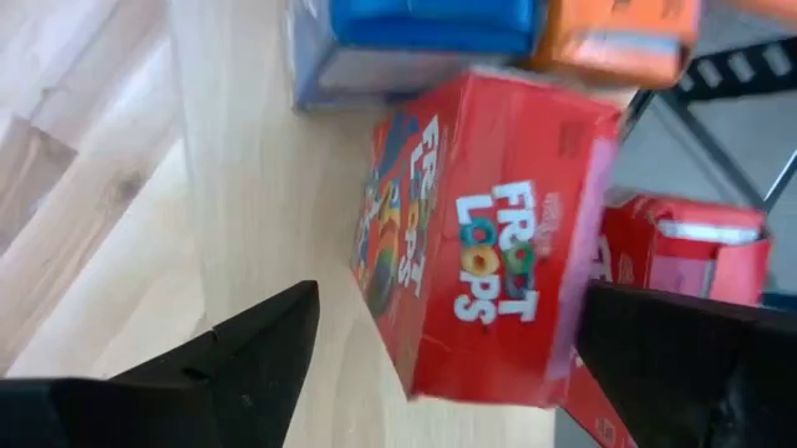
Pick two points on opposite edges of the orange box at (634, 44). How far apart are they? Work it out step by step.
Actual size ≈ 3.7 cm
Opposite edges: (539, 44), (693, 44)
Size in pixels = 693 − 539 = 154 px
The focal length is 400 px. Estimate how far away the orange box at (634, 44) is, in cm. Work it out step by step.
Distance from the camera = focal length × actual size / size in pixels = 400 × 3.7 / 154 = 9.6 cm
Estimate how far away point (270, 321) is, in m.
0.080
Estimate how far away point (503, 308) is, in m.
0.090
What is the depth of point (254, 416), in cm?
7.2
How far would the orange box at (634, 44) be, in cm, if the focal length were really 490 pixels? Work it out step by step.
Distance from the camera = focal length × actual size / size in pixels = 490 × 3.7 / 154 = 11.8 cm
